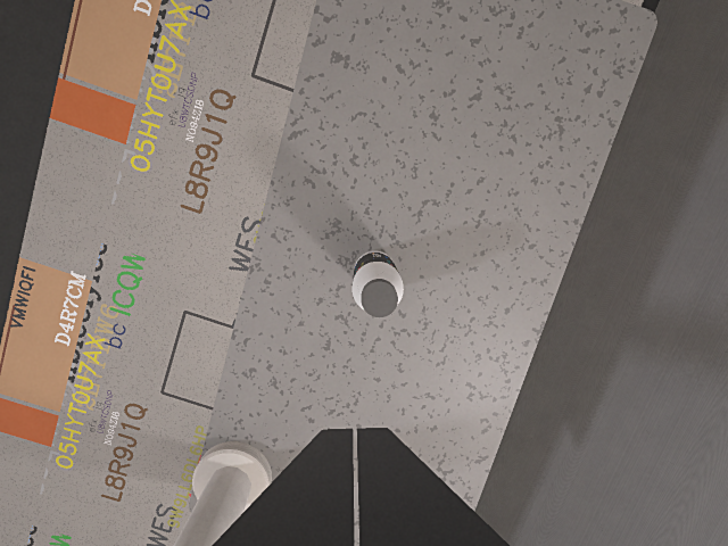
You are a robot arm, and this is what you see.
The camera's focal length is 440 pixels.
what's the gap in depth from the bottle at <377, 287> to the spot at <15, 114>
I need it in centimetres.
80.3 centimeters
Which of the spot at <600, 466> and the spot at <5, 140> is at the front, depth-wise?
The spot at <600, 466>
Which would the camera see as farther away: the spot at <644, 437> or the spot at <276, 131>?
The spot at <644, 437>
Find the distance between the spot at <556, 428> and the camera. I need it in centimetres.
94.4 centimeters
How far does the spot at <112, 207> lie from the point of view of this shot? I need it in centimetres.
48.2 centimeters
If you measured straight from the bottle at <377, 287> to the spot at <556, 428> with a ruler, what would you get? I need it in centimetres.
77.9 centimeters
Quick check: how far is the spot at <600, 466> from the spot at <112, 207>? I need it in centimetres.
85.9 centimeters
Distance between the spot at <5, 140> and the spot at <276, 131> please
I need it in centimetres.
112.6 centimeters
